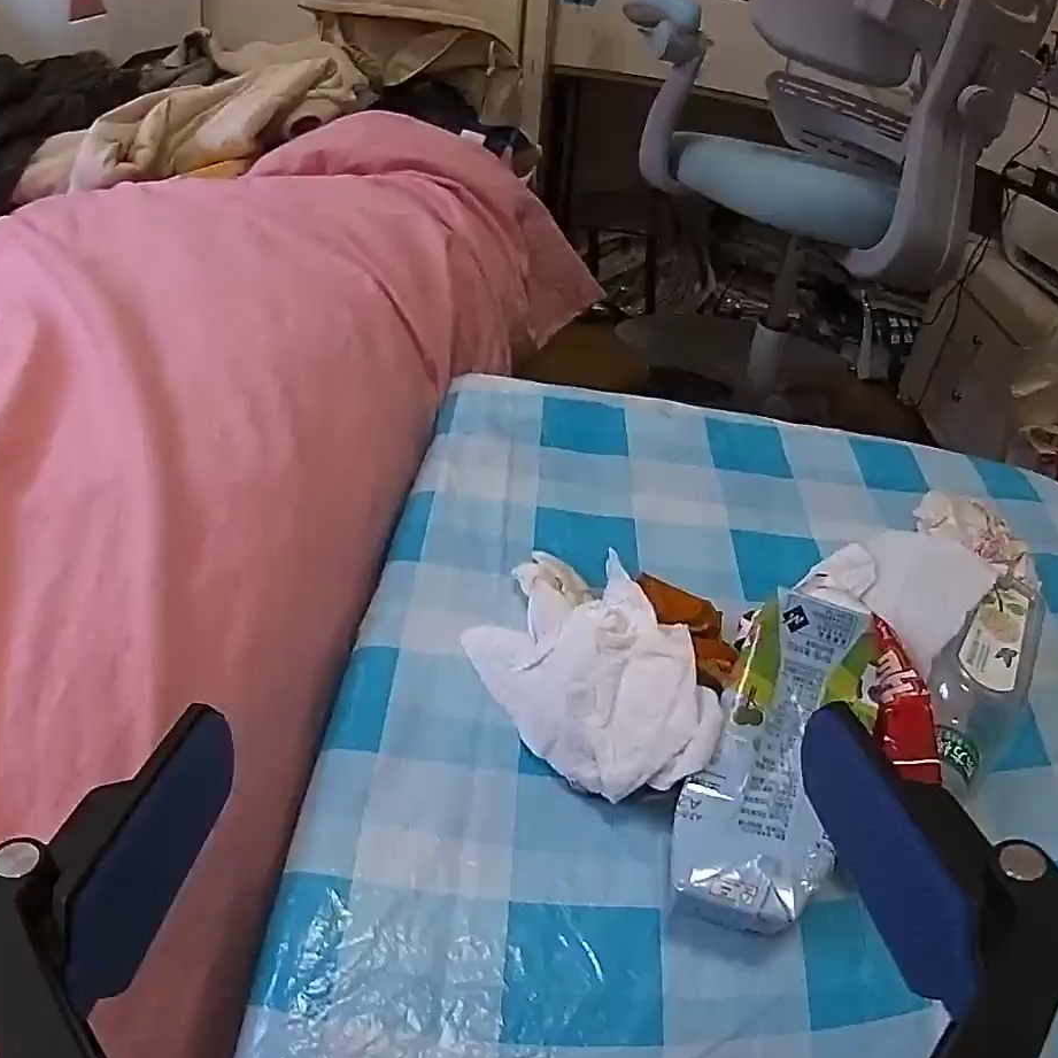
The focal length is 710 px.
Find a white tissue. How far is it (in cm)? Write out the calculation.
Location: (604, 690)
Edges: (528, 746), (657, 622)
Apparent size = sqrt((657 - 528)**2 + (746 - 622)**2) = 179 px
Physical size ~ 7.0 cm
Distance from the camera = focal length * physical size / apparent size = 710 * 7.0 / 179 = 27.8 cm
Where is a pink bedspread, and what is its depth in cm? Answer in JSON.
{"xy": [100, 457], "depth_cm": 30.9}
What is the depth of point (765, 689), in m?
0.242
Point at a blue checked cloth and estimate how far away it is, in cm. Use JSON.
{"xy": [495, 1053], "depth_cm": 18.0}
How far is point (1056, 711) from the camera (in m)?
0.296
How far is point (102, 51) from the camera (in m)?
1.013
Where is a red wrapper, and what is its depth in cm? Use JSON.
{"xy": [904, 707], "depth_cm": 23.8}
